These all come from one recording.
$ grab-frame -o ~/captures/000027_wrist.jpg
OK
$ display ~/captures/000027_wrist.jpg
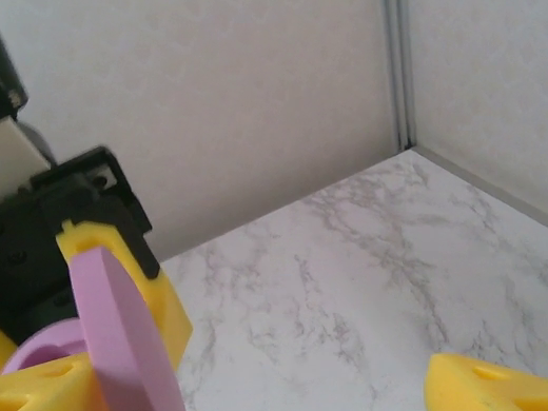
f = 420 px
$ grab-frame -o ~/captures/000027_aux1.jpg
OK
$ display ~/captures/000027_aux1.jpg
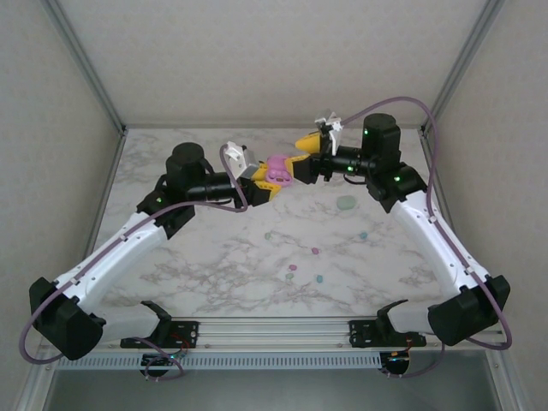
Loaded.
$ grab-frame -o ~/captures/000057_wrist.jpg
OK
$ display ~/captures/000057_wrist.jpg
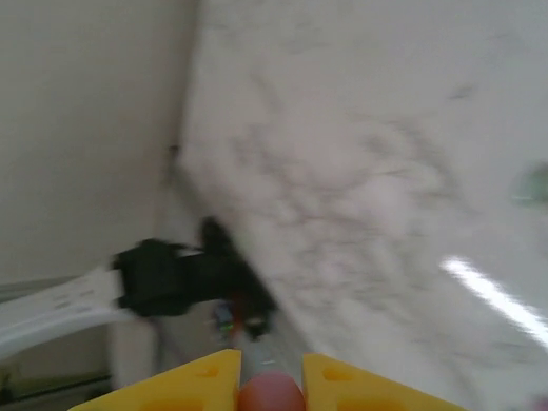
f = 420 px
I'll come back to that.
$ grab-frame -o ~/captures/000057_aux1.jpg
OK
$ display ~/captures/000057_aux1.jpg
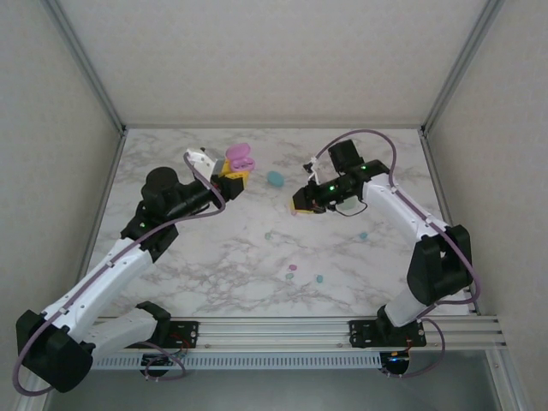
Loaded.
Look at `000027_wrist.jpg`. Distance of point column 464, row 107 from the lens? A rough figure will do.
71 centimeters

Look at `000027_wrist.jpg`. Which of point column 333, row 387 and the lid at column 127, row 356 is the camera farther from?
Point column 333, row 387

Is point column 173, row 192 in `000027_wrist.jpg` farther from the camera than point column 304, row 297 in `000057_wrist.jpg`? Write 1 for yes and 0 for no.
1

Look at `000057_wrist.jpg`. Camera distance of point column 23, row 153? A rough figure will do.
64 centimeters

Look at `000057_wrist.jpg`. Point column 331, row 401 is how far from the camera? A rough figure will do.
7 centimeters

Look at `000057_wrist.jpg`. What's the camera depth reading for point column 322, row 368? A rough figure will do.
8 centimeters

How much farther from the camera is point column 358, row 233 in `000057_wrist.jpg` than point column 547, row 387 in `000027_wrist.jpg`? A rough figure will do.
29 centimeters

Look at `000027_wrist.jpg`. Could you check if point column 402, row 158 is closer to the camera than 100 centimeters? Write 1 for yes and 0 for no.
1

